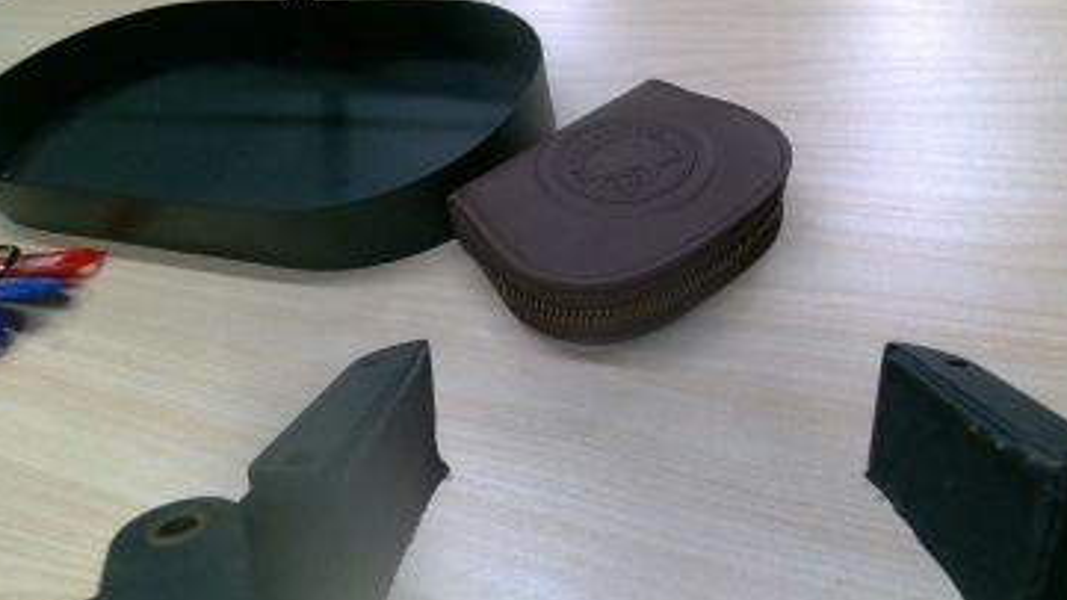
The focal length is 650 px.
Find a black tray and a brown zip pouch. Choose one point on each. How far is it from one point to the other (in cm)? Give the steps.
Black tray: pixel (258, 131), depth ≈ 30.9 cm
Brown zip pouch: pixel (616, 223), depth ≈ 19.5 cm
Offset in the image plane ≈ 18.1 cm
Depth offset = 30.9 − 19.5 = 11.4 cm
Total distance = √(offset in the image plane² + depth offset²) = √(18.1² + 11.4²) = 21.4 cm
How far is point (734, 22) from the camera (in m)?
0.317
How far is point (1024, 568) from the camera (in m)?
0.070
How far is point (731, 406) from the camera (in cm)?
18.1
